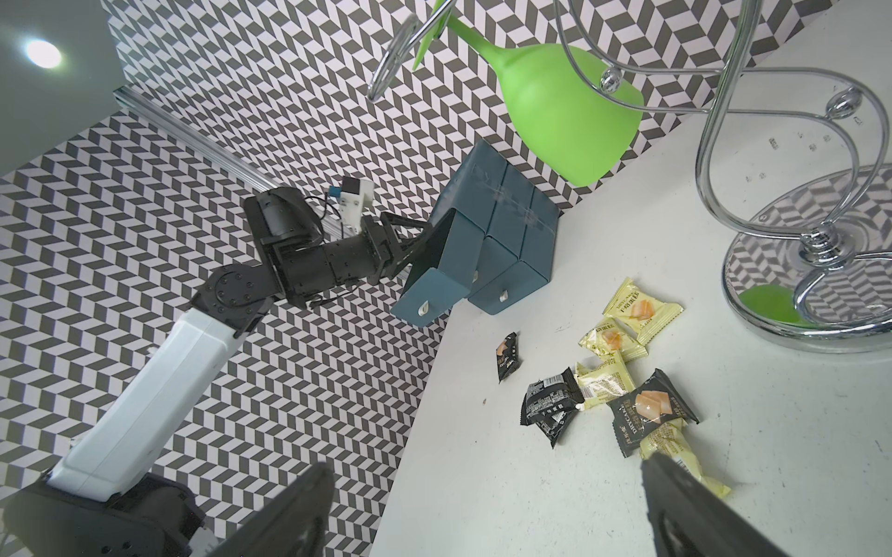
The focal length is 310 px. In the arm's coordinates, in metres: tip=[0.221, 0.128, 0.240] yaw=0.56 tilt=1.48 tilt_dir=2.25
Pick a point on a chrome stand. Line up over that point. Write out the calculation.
Chrome stand: at (828, 250)
Where the gripper would land: below the image
Offset right in the image ≈ 0.150 m
Offset up in the image ≈ 0.153 m
Image right, in the arm's axes = (cos(yaw), sin(yaw)) = (cos(0.56), sin(0.56)) = (0.847, 0.531)
Image up, in the arm's axes = (-sin(yaw), cos(yaw)) = (-0.531, 0.847)
Move = offset right * image right + offset up * image up = 0.150 * (0.847, 0.531) + 0.153 * (-0.531, 0.847) = (0.046, 0.209) m
Goal = tip + move = (0.221, 0.128) + (0.046, 0.209) = (0.267, 0.337) m
Distance to move = sqrt(0.046^2 + 0.209^2) = 0.214 m
Lined up already (within 0.02 m)? 0.214 >= 0.02, so no
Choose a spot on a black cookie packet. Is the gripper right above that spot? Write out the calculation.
Black cookie packet: at (553, 395)
Where the gripper would land: below the image
Offset right in the image ≈ -0.109 m
Offset up in the image ≈ 0.191 m
Image right, in the arm's axes = (cos(yaw), sin(yaw)) = (cos(0.56), sin(0.56)) = (0.847, 0.531)
Image up, in the arm's axes = (-sin(yaw), cos(yaw)) = (-0.531, 0.847)
Move = offset right * image right + offset up * image up = -0.109 * (0.847, 0.531) + 0.191 * (-0.531, 0.847) = (-0.194, 0.104) m
Goal = tip + move = (0.221, 0.128) + (-0.194, 0.104) = (0.027, 0.232) m
Distance to move = sqrt((-0.194)^2 + 0.104^2) = 0.220 m
Lined up (within 0.02 m)? 0.220 >= 0.02, so no
